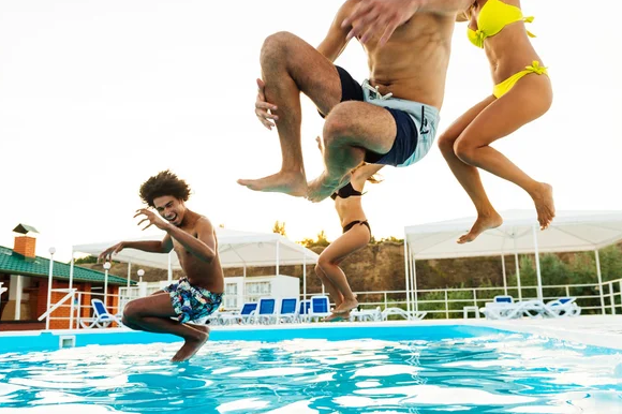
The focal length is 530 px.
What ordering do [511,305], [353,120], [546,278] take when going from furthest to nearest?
[546,278], [511,305], [353,120]

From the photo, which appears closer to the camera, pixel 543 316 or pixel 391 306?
pixel 543 316

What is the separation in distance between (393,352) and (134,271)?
19.7m

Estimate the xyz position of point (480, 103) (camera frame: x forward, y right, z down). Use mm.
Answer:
(2992, 955, -582)

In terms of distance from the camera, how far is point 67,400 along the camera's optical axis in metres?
2.56

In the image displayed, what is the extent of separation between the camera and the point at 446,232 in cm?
1200

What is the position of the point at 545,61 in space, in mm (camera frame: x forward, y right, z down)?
(2911, 1280, -794)

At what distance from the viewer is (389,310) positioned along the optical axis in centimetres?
1121

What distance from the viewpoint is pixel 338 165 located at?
2296mm

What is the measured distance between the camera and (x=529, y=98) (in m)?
2.62

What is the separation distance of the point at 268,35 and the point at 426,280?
16.8 m

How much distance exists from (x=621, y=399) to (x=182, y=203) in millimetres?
3446

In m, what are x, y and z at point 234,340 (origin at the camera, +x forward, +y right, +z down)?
(8.21, -1.19, 2.07)

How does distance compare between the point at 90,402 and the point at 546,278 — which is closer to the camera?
the point at 90,402

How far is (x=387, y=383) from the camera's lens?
9.48 ft

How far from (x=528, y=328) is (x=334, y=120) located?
425 centimetres

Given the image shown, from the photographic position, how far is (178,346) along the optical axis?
666cm

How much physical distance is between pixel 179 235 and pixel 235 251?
1170 centimetres

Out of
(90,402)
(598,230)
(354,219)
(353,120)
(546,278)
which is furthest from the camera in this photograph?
(546,278)

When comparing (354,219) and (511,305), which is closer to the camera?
(354,219)

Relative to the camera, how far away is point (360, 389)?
8.81 ft

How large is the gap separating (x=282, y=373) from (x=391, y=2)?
247 centimetres

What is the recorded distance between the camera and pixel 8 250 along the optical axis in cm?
1857
